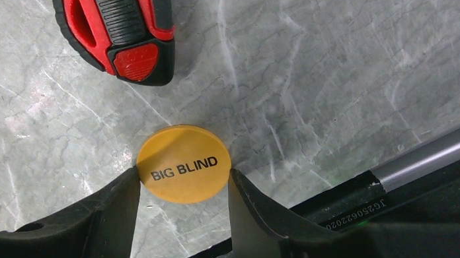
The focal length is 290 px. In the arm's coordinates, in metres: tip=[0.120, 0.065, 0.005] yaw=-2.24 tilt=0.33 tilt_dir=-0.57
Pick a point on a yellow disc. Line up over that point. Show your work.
Yellow disc: pixel (184, 163)
Spot straight below the gripper: (183, 173)
Offset right in the picture: about 0.001 m
Offset up in the picture: about 0.007 m
Picture right, in the arm's axes = (cos(yaw), sin(yaw)) = (cos(-2.24), sin(-2.24)) = (-0.620, -0.784)
Picture up, in the arm's axes = (-sin(yaw), cos(yaw)) = (0.784, -0.620)
Move = offset right * picture right + offset up * picture up = 0.001 * (-0.620, -0.784) + 0.007 * (0.784, -0.620) = (0.005, -0.005) m
Target = tip + move = (0.120, 0.065) + (0.005, -0.005) = (0.125, 0.060) m
Distance to move = sqrt(0.005^2 + (-0.005)^2) = 0.007 m
Lined up to begin with (within 0.02 m)? 0.007 < 0.02, so yes
